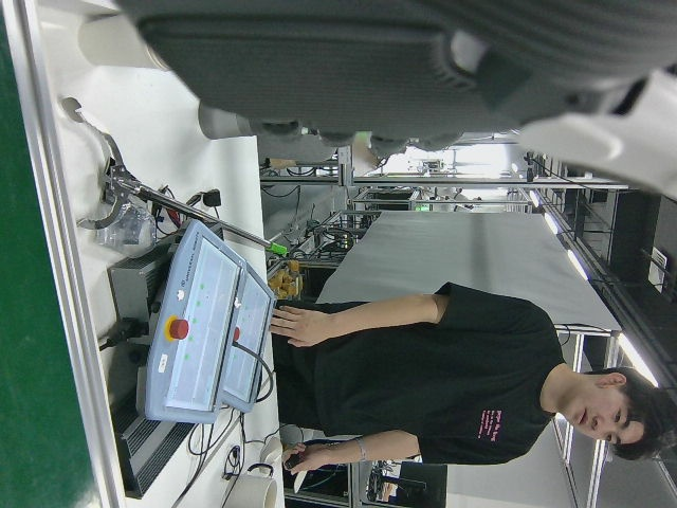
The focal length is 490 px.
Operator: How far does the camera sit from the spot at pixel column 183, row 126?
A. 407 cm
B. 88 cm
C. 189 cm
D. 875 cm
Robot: B. 88 cm
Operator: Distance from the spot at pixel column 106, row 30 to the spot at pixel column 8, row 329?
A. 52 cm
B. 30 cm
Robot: A. 52 cm
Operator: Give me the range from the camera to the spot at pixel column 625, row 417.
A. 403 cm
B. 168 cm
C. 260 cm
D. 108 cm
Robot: D. 108 cm
